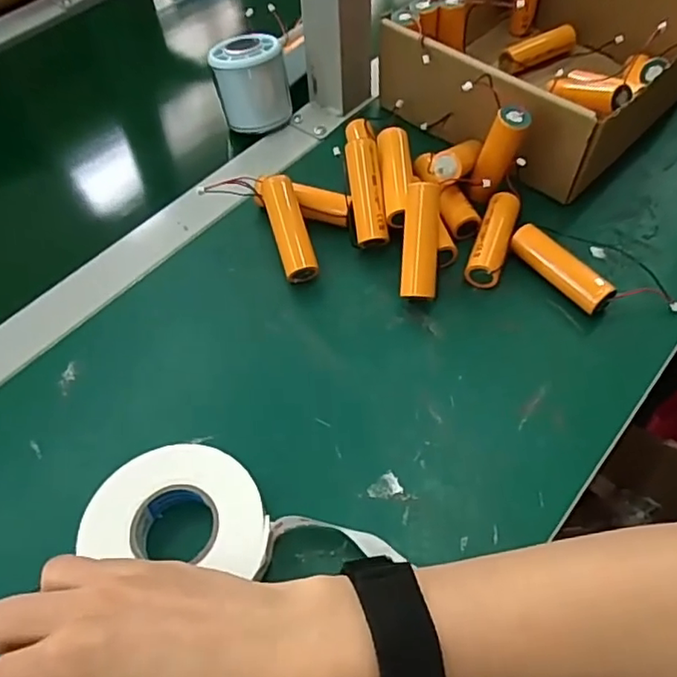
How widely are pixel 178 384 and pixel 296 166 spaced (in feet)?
0.679

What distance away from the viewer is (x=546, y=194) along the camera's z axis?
43.6 centimetres

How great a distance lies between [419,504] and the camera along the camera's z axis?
1.037 ft

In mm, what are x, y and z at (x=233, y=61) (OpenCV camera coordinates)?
(-80, -209, 451)

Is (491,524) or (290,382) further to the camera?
(290,382)

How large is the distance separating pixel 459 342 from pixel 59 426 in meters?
0.244

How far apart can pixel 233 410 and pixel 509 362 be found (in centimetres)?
16.9

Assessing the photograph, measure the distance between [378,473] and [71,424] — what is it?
181mm

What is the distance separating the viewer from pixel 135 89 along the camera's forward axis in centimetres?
74.2

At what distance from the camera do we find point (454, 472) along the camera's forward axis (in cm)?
32.5

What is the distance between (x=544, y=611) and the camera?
0.213 metres

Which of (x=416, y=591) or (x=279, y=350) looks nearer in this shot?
(x=416, y=591)

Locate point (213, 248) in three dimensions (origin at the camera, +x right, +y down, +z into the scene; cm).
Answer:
(-8.9, -6.4, 42.4)

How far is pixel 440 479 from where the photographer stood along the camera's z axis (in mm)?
323

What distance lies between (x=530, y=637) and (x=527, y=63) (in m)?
0.462

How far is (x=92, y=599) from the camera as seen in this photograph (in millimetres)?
207

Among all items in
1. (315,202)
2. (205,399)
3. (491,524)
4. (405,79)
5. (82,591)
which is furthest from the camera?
(405,79)

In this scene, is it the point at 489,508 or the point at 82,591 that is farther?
the point at 489,508

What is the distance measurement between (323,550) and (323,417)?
0.244 ft

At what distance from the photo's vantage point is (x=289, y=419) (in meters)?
0.344

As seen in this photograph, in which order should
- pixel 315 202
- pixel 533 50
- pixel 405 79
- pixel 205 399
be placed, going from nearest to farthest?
pixel 205 399, pixel 315 202, pixel 405 79, pixel 533 50

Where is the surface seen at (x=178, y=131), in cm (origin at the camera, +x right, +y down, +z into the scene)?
(-21.5, -28.0, 80.5)

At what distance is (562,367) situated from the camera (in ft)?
1.176
